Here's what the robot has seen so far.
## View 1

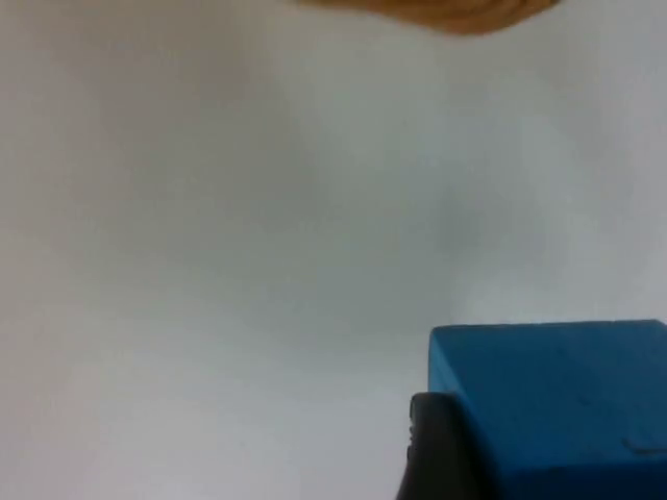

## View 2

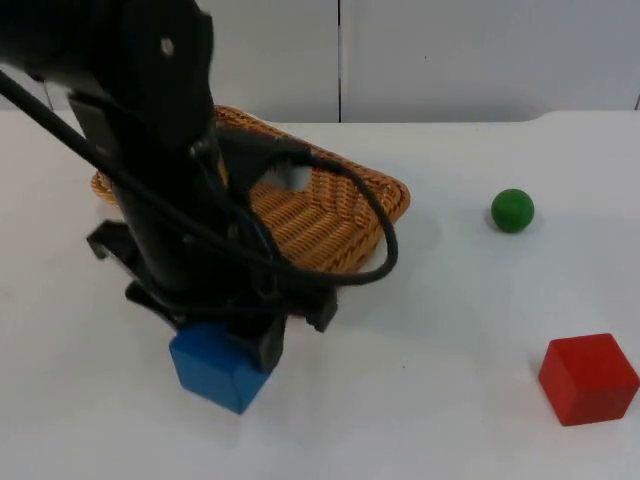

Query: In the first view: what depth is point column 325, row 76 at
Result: Around 18.4 cm.
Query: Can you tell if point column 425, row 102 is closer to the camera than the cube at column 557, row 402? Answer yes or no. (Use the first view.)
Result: No.
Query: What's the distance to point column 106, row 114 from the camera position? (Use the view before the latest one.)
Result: Around 18.6 cm.
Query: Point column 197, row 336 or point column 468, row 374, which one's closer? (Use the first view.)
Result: Point column 468, row 374.
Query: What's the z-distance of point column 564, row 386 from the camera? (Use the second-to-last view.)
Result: Around 10.3 cm.
